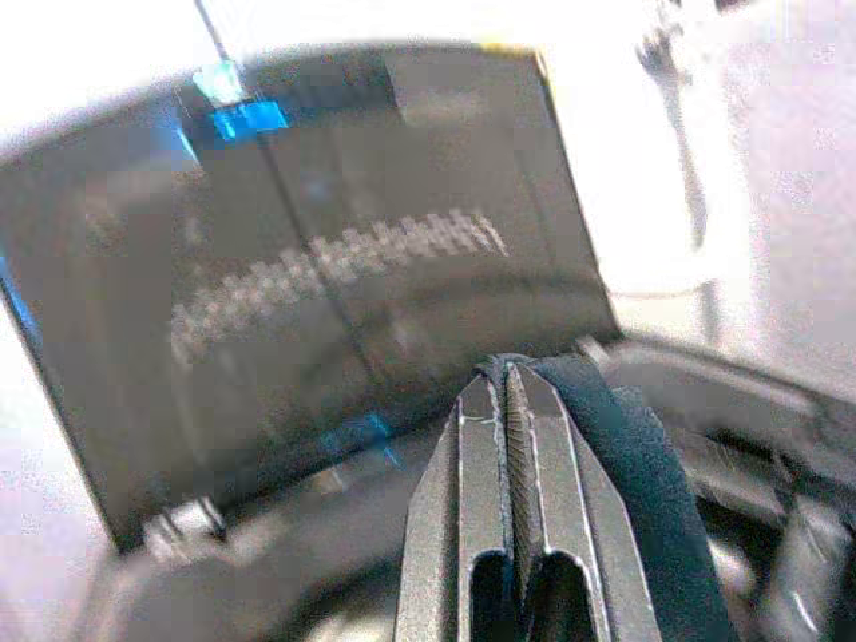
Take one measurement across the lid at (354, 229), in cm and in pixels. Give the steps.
Actual span ≈ 42.9 cm
Endpoints: (41, 366), (559, 140)
Span in pixels = sqrt((559 - 41)^2 + (366 - 140)^2) = 565 px
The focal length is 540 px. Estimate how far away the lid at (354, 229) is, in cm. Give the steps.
Depth = focal length * actual span / span in pixels = 540 * 42.9 / 565 = 41.0 cm
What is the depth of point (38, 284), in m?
0.345
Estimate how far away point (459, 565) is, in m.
0.068
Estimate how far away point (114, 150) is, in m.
0.351
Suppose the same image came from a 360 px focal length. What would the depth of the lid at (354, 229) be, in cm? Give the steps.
Depth = focal length * actual span / span in pixels = 360 * 42.9 / 565 = 27.3 cm
